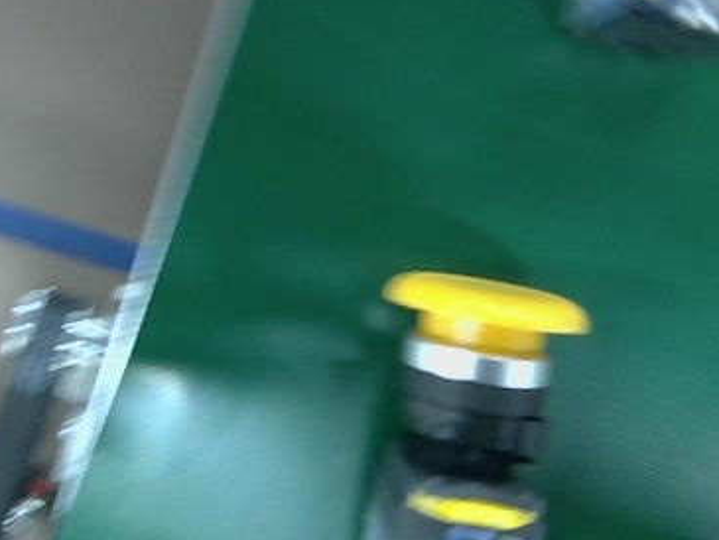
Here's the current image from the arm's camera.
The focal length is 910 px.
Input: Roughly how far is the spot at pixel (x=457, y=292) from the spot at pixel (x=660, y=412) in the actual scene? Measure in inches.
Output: My estimate is 2.2 in.
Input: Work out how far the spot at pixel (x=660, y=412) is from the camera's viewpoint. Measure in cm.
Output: 20.6 cm or so.
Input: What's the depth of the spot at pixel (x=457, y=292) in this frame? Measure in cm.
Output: I'd estimate 19.2 cm.
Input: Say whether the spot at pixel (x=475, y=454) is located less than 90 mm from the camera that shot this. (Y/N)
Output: N
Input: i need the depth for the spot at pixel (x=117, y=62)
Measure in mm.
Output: Estimated at 257 mm.
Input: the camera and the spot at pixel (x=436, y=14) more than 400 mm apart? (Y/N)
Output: N
